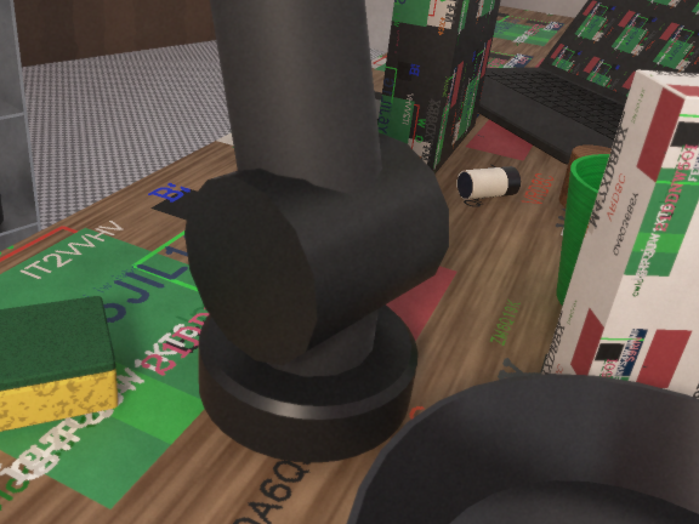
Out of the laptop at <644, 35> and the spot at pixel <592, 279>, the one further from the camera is the laptop at <644, 35>.
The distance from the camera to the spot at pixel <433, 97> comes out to 0.586 m.
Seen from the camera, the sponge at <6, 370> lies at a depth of 0.304 m.
